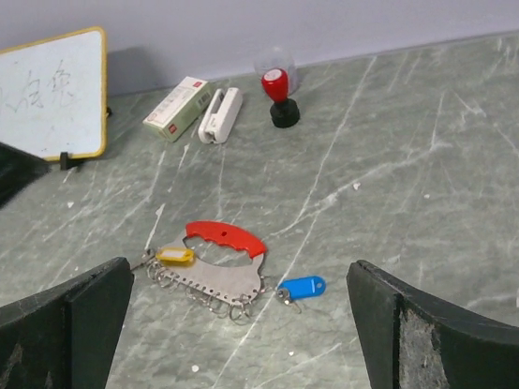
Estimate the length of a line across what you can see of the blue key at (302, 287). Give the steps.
Actual size ≈ 3.8 cm
Edge pixels: (288, 290), (325, 284)
Size in pixels = √((325 − 288)² + (290 − 284)²) = 37 px
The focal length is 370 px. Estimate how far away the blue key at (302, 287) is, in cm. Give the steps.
Distance from the camera = focal length × actual size ÷ size in pixels = 370 × 3.8 ÷ 37 = 38.0 cm
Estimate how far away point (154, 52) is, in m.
0.669
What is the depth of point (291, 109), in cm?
51.2
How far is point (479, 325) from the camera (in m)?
0.075
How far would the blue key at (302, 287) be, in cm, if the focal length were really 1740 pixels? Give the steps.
Distance from the camera = focal length × actual size ÷ size in pixels = 1740 × 3.8 ÷ 37 = 178.7 cm
